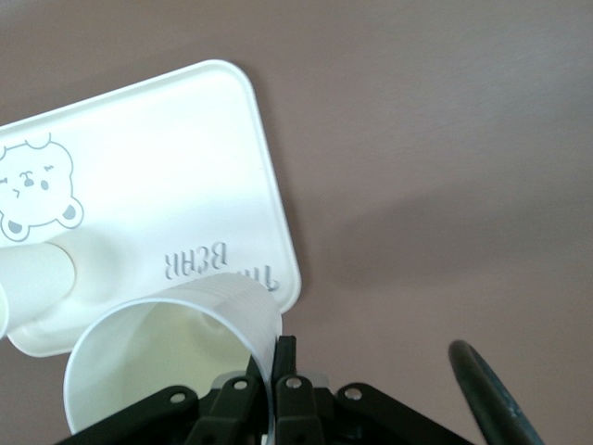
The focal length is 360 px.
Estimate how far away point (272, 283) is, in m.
0.322
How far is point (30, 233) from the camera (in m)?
0.349
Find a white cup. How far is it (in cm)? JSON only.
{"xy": [195, 333], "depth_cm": 20.9}
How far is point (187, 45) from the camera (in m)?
0.301
